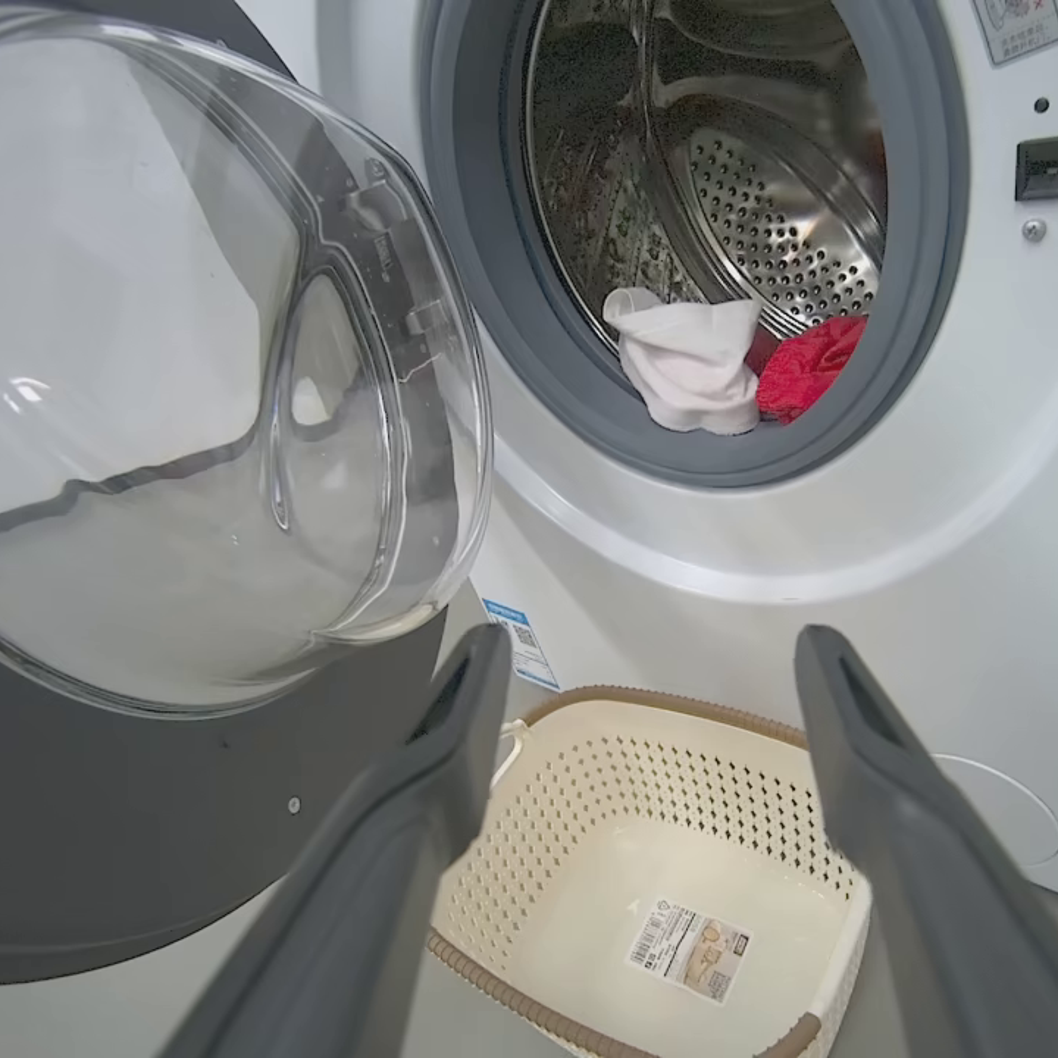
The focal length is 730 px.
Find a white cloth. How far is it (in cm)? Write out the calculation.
Location: (685, 340)
Edge pixels: (679, 431), (682, 303)
Apparent size = √((682 − 679)² + (431 − 303)²) = 128 px
Physical size ≈ 8.9 cm
Distance = focal length × physical size ÷ apparent size = 730 × 8.9 ÷ 128 = 50.8 cm
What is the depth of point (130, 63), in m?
0.255
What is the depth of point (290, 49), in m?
0.437
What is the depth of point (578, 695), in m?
0.591
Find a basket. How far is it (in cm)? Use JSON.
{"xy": [653, 905], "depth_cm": 58.4}
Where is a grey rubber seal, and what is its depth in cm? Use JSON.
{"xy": [548, 343], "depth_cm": 53.1}
